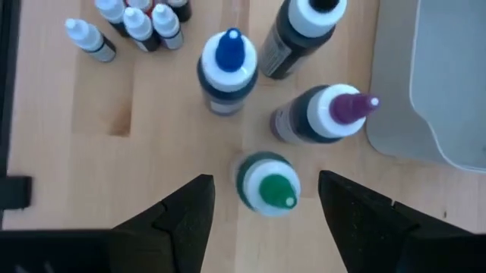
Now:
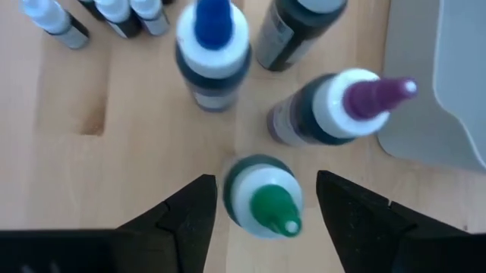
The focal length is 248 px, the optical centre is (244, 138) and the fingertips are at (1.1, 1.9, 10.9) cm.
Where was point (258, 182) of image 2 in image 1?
[265, 172]
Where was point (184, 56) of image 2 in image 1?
[205, 75]
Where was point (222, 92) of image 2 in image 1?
[233, 102]
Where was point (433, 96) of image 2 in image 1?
[409, 100]
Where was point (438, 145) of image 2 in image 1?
[413, 143]
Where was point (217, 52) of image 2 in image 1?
[232, 73]
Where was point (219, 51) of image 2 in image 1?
[233, 73]
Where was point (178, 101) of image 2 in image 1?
[193, 106]
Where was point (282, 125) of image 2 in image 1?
[283, 126]
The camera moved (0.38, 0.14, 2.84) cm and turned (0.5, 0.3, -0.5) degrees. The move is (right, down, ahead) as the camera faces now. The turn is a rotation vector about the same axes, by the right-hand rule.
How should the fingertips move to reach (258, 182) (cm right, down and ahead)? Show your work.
In image 1: (265, 172)
Lens distortion: small
With the camera's turn undone = (265, 172) rotated by (-0.5, -0.3, 0.5) degrees = (263, 174)
Shift in y = 174 - 182 = -8 px, too small to triangulate
Depth by eye ≈ 9.1 cm
Right of the camera = (x - centre x) × depth / focal length = (258 - 244) × 9.1 / 248 = 0.5 cm
Down from the camera = (y - centre y) × depth / focal length = (182 - 138) × 9.1 / 248 = 1.6 cm
Offset = (right, down, depth) - fingertips = (0.5, 1.6, 9.1) - (1.1, 1.9, 10.9) = (-0.6, -0.3, -1.8) cm
Would the fingertips close on that exact spot? yes
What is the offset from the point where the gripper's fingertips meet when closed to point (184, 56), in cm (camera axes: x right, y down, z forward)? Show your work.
In image 1: (205, 75)
Lens distortion: small
With the camera's turn undone = (205, 75) rotated by (-0.5, -0.3, 0.5) degrees = (204, 77)
Shift in y = 77 - 56 = 21 px
Pixels from centre = 77 - 138 = -61 px
Depth = (focal length × move down - pixels from centre × move ahead) / shift = (248 × 0.14 - (-61) × 2.84) / 21 = (34.72 - (-173.24)) / 21 = 207.96 / 21 = 9.9 cm
Right of the camera = (x - centre x) × depth / focal length = (184 - 244) × 9.9 / 248 = -2.4 cm
Down from the camera = (y - centre y) × depth / focal length = (56 - 138) × 9.9 / 248 = -3.3 cm
Offset = (right, down, depth) - fingertips = (-2.4, -3.3, 9.9) - (1.1, 1.9, 10.9) = (-3.5, -5.2, -1.0) cm
Would the fingertips close on that exact spot? no
